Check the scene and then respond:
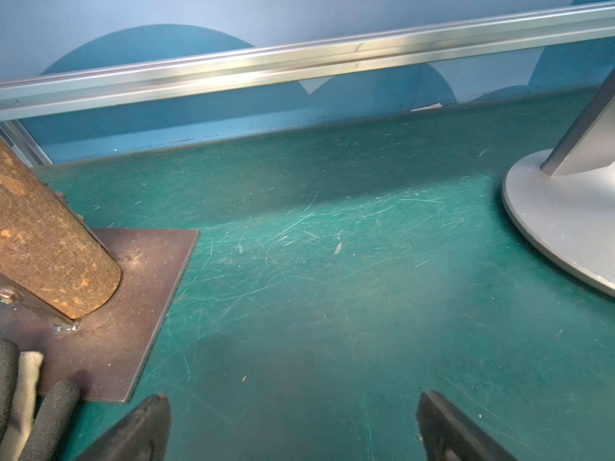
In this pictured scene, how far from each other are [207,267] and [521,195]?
0.280 meters

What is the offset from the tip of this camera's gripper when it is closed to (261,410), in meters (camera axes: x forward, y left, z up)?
(0.053, 0.023, -0.042)

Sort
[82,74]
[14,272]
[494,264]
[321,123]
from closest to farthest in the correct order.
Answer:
[14,272]
[494,264]
[82,74]
[321,123]

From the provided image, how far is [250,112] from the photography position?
0.367 m

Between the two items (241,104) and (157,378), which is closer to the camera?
(157,378)

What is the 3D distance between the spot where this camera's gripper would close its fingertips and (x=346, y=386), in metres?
0.074

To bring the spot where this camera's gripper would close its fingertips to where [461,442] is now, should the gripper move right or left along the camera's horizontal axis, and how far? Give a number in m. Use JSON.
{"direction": "right", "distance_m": 0.046}

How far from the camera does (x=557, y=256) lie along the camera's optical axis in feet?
0.646

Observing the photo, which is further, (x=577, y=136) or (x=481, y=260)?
(x=577, y=136)

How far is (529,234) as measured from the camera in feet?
0.699

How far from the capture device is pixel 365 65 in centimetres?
31.6

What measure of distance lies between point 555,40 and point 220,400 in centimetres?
49.8

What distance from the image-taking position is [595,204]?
0.231 metres

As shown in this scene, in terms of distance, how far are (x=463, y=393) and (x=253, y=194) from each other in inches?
9.01

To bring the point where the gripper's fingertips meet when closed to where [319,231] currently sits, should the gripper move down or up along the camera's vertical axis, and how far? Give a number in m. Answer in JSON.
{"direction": "up", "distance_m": 0.056}

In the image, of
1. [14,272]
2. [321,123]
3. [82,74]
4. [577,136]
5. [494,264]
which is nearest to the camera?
[14,272]

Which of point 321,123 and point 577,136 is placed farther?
point 321,123

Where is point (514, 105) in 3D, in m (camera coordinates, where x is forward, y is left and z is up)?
(0.383, -0.282, 0.159)

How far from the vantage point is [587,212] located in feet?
0.738

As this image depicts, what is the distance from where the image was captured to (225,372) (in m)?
0.158

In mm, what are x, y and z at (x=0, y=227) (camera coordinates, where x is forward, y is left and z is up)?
(132, 167, 2)

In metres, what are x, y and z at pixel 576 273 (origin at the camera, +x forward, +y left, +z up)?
(0.189, -0.188, -0.029)

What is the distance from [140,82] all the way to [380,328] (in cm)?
34.2

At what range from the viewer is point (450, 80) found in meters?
0.392

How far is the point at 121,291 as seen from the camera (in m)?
0.194

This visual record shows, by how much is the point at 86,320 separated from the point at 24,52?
0.318 meters

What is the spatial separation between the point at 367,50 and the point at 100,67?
31.5 centimetres
